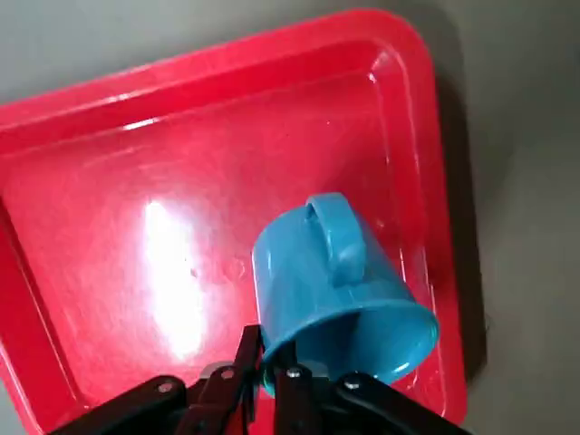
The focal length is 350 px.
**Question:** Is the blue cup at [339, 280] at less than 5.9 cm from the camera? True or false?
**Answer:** false

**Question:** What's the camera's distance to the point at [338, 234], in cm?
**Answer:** 12.3 cm from the camera.

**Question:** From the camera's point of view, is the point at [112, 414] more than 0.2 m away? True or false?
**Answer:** false

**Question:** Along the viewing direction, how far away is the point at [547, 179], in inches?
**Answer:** Estimated at 8.0 in.

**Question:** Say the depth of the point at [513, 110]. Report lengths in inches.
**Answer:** Its depth is about 7.8 in.

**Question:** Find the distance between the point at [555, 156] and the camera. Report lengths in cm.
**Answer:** 20.0 cm.

